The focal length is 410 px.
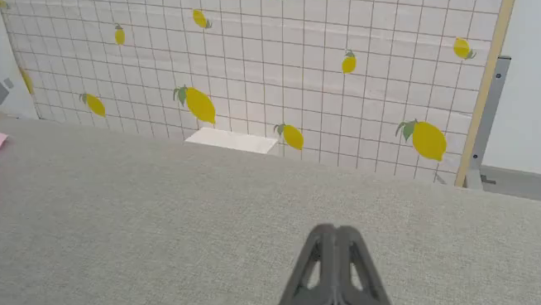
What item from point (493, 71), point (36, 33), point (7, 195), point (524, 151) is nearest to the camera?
point (7, 195)

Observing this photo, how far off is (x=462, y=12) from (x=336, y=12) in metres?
0.25

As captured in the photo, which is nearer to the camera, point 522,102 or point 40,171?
point 40,171

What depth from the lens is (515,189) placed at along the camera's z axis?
103.8cm

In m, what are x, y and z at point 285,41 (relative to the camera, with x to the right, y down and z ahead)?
(0.038, -0.244, 0.951)

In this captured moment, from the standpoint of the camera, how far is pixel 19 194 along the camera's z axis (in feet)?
1.41

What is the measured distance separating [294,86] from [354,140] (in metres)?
0.19

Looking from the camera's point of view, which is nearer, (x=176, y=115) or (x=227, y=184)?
(x=227, y=184)

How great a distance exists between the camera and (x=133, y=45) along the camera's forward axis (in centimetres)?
111.0

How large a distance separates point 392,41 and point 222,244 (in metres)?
0.67

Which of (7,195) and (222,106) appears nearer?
(7,195)

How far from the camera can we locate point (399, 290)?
0.942 feet

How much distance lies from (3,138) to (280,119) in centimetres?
61.2

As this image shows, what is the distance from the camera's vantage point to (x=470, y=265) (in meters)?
0.31

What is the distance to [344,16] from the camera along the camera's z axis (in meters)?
0.88

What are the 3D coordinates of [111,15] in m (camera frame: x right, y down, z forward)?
(-0.386, -0.333, 1.096)

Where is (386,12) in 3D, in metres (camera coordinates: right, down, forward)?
(0.237, -0.283, 0.841)

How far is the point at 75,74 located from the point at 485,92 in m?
1.06

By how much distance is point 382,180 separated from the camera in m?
0.45

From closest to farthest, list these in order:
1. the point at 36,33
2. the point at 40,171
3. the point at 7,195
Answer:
the point at 7,195, the point at 40,171, the point at 36,33

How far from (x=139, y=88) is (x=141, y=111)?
0.07 m

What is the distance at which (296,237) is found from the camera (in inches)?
13.67

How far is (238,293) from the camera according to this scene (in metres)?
0.29
